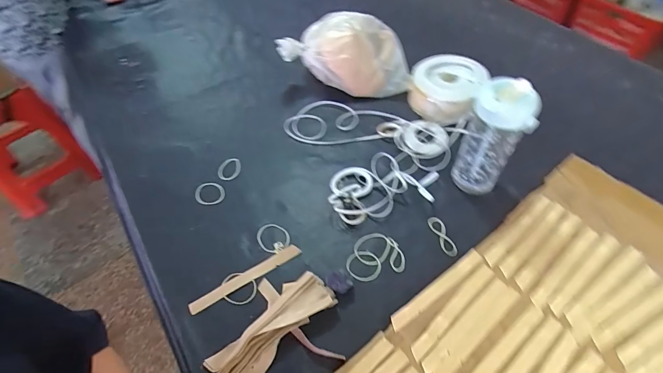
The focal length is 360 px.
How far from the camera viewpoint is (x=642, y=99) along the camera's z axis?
0.82 m

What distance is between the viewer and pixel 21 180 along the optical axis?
4.947 feet

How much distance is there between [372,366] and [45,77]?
128.8 centimetres

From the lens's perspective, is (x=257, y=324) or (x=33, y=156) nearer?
(x=257, y=324)

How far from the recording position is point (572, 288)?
0.55m

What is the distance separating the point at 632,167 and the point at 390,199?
54.8 cm

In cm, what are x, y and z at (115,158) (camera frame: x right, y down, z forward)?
(-44.1, -5.7, 73.1)

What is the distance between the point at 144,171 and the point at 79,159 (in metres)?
1.11

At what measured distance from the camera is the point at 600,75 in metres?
0.88

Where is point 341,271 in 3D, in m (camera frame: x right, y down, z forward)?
(0.016, 0.132, 0.557)

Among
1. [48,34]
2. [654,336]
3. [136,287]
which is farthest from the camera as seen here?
[136,287]

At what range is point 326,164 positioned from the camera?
726 mm

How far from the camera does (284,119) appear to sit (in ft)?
2.66

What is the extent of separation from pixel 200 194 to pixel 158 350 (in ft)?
2.69

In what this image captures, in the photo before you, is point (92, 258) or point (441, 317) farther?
point (92, 258)

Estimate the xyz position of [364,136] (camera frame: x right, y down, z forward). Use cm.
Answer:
(7.3, -10.9, 78.1)

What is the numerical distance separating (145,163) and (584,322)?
32.10 inches

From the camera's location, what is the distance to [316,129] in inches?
31.04

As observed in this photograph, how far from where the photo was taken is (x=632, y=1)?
76.26 inches

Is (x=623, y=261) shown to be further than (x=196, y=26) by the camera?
No

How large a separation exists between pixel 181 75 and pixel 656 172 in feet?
3.63

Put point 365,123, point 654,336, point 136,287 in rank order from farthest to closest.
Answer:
point 136,287 > point 365,123 > point 654,336

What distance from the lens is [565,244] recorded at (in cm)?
60.3
